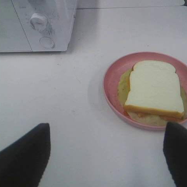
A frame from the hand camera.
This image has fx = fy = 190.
left or right of the gripper, the sandwich at pixel (x=153, y=87)? Hmm, right.
From the fingertips, how far forward (along the gripper axis) is the round pink plate at pixel (x=108, y=84)? 0.317 meters.
How far forward is the sandwich at pixel (x=153, y=87), measured from the fingertips along where the gripper points? Roughly 0.256 meters.
